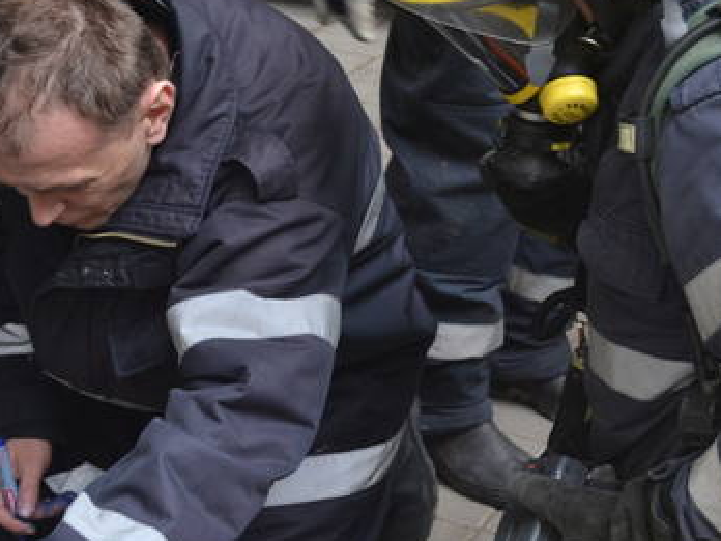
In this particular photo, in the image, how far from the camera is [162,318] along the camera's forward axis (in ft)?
10.5

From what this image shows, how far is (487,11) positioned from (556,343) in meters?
1.81

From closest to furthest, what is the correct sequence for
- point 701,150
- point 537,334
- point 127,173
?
point 701,150
point 127,173
point 537,334

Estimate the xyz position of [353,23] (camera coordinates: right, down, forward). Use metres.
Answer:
(-0.01, -0.43, 3.46)

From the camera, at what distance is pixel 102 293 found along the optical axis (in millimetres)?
3244

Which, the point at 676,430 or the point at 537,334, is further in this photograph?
the point at 537,334

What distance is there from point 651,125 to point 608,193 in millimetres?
211

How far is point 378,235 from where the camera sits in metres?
3.48

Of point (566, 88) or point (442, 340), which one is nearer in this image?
point (566, 88)

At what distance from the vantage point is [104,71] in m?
2.96

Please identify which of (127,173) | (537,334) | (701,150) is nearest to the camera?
(701,150)

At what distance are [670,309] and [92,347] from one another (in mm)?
992

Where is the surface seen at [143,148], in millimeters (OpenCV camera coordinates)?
(-330, -186, 3059)

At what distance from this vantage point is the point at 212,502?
2.90 meters

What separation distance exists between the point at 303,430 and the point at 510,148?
0.53m

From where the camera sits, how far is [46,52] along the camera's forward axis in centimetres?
293

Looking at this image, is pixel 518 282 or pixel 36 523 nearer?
pixel 36 523

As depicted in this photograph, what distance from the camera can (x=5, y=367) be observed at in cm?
356

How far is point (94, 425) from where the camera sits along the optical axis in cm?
360

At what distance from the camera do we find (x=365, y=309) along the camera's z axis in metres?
3.44

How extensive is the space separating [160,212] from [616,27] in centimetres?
75

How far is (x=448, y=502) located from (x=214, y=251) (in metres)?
1.32

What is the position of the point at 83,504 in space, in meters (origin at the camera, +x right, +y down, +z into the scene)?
(-0.39, 0.33, 2.83)
